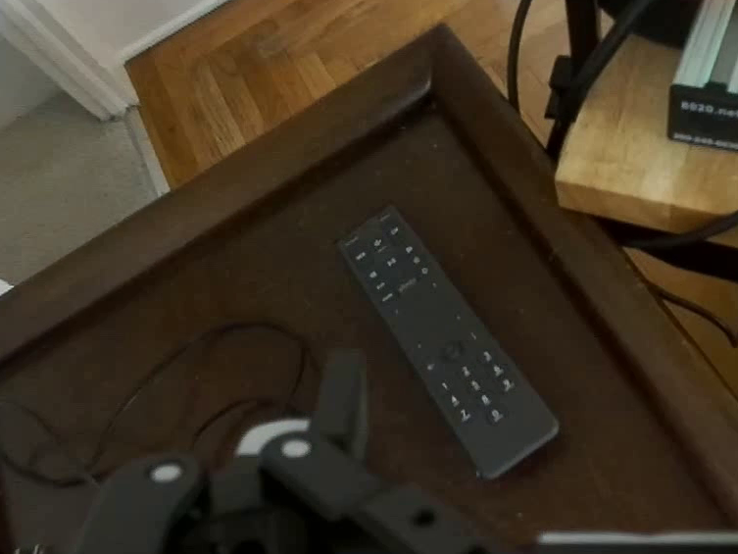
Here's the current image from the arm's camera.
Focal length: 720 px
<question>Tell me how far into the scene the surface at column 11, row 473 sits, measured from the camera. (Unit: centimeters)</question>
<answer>46.7 centimeters</answer>
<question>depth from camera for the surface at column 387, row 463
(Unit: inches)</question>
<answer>15.2 inches</answer>
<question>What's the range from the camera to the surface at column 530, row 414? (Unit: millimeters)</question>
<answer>352 millimeters</answer>
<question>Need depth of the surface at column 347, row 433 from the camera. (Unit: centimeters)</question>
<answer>12.6 centimeters</answer>
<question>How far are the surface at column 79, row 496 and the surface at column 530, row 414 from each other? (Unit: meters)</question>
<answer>0.277 meters</answer>
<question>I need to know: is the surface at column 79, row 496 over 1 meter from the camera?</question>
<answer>no</answer>
